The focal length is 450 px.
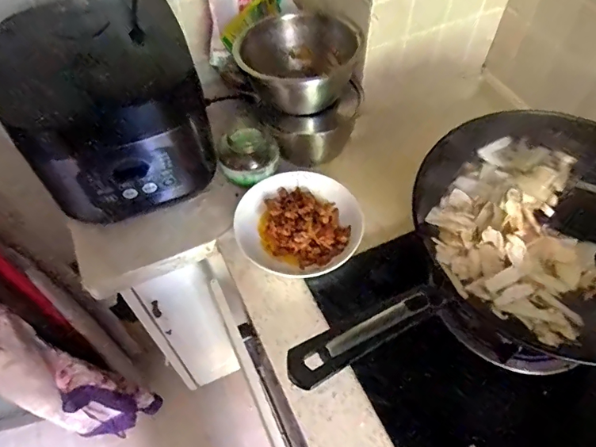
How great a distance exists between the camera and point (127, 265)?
0.698m

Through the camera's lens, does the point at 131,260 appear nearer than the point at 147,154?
No

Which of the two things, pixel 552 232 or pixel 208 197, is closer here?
pixel 552 232

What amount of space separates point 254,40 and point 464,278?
1.640 ft

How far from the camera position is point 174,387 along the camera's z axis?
1.254m

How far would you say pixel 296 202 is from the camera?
718 mm

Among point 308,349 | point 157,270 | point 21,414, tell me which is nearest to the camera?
point 308,349

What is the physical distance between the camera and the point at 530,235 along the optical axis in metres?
0.600

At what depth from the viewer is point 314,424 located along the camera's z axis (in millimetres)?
549

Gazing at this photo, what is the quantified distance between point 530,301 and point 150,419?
1.070 m

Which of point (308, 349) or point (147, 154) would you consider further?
point (147, 154)

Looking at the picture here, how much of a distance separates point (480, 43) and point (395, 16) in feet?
0.747

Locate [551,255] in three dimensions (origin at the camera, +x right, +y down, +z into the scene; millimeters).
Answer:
(330, 42, 586)

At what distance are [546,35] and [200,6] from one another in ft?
2.013

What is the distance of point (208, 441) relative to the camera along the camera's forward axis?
1.178m

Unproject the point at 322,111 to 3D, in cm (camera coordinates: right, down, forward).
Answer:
(4.0, -17.8, 71.4)

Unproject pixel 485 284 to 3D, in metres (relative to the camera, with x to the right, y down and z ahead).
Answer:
(0.234, 0.077, 0.561)

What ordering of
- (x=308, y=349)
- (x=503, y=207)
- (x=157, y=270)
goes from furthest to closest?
(x=157, y=270) → (x=503, y=207) → (x=308, y=349)

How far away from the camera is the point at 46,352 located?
33.42 inches

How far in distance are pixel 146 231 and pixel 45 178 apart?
16.2cm

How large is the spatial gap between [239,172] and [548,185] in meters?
0.431

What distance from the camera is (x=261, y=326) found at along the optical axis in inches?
24.50

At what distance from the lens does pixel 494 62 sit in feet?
2.750
